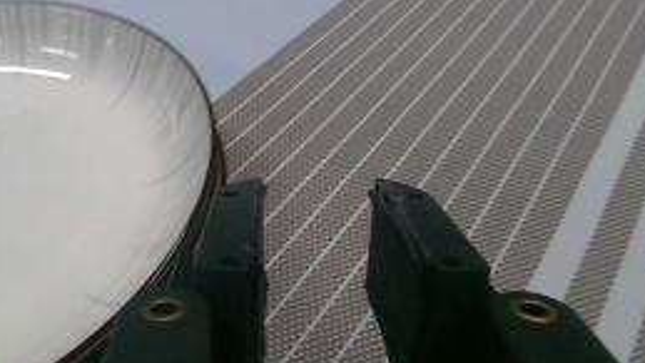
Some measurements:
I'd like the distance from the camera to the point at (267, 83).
0.256 m
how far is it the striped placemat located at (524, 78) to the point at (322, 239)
0.135 m
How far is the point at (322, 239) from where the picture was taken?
0.193 m
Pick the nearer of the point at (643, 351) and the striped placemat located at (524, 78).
the point at (643, 351)
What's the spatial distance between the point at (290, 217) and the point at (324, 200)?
0.016 m
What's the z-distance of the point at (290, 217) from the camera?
0.199 m
